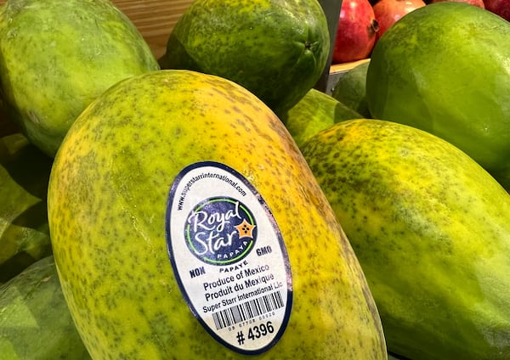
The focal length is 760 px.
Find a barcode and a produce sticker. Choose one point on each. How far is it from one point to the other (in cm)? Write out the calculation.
Barcode: pixel (247, 310), depth ≈ 27.9 cm
Produce sticker: pixel (229, 256), depth ≈ 28.0 cm
Gap in the image plane ≈ 2.1 cm
Depth gap = 28.0 - 27.9 = 0.1 cm
Straight-line distance = √(gap in the image plane² + depth gap²) = √(2.1² + 0.1²) = 2.1 cm
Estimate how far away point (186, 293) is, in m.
0.27
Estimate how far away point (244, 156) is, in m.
0.29
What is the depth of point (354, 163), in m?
0.37
